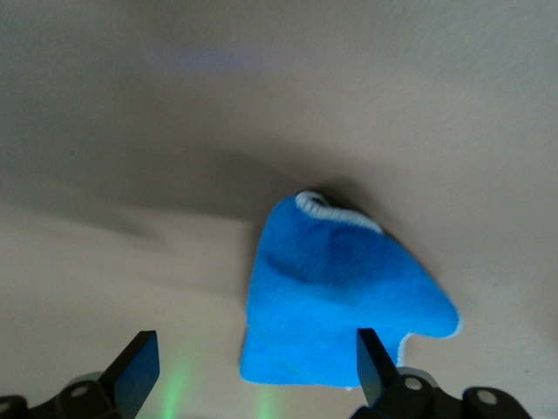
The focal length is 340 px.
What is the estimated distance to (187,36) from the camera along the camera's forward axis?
0.386ft

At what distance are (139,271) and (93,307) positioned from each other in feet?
0.236

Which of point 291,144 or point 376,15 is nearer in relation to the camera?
point 376,15

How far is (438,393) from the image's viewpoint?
10.2 cm

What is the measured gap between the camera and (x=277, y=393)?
1.120ft

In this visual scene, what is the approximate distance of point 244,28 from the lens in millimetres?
114

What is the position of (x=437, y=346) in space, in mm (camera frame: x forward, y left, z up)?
(250, -116, -101)

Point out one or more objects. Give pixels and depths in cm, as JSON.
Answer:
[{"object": "cloth", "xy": [340, 298], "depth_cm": 16.4}]

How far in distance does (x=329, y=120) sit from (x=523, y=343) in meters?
0.224

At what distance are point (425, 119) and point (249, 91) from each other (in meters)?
0.069

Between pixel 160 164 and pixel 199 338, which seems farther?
pixel 199 338

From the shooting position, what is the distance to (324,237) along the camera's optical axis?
14.4 centimetres

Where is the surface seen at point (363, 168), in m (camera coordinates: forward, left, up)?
(0.149, -0.036, 0.019)

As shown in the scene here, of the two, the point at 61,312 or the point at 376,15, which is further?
the point at 61,312

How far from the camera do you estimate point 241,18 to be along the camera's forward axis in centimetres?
11.3

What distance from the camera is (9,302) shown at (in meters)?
0.259

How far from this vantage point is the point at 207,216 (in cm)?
17.7

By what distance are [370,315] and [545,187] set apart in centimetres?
10.0
